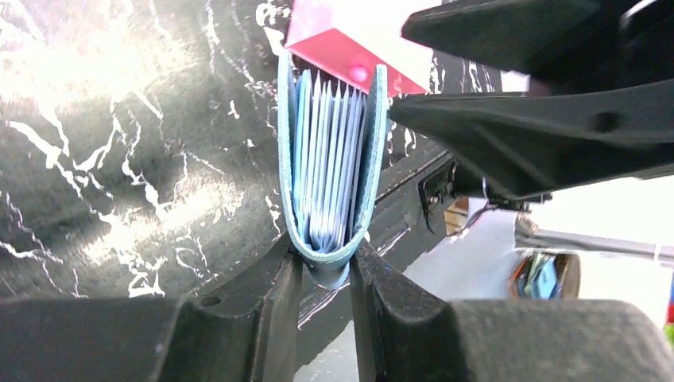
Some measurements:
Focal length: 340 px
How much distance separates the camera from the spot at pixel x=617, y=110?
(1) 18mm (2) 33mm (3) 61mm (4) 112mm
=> (4)
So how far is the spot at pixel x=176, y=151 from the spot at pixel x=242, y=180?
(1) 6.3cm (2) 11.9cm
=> (1)
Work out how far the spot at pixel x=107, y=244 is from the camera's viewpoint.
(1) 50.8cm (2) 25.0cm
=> (2)
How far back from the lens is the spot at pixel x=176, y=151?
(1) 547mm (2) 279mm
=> (2)
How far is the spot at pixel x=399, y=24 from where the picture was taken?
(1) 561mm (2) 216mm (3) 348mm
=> (3)
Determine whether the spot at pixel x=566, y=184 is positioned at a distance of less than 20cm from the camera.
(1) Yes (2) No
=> (1)
